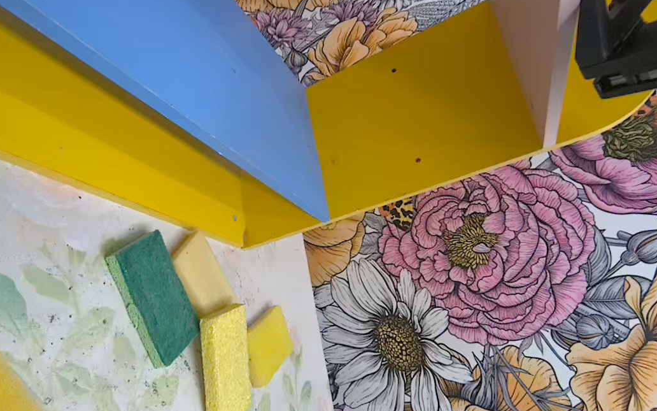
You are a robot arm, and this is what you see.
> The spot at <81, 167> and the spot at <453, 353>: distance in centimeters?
70.4 cm.
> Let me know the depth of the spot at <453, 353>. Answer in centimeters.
82.2 cm.
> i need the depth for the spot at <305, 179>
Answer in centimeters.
54.1 cm.
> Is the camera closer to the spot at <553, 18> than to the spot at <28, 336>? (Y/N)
N.
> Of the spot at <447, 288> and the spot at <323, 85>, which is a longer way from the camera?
The spot at <447, 288>.
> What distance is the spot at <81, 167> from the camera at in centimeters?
36.7 cm.
